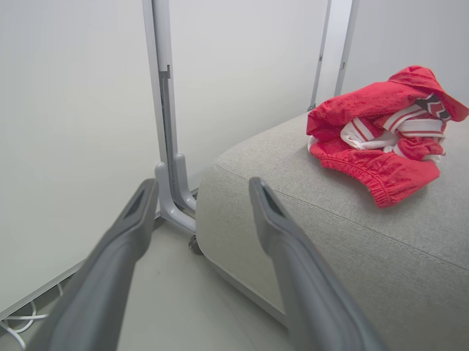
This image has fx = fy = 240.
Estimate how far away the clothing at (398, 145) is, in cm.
33.1
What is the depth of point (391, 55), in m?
1.14
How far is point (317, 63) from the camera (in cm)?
144.6
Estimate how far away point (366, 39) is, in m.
1.22
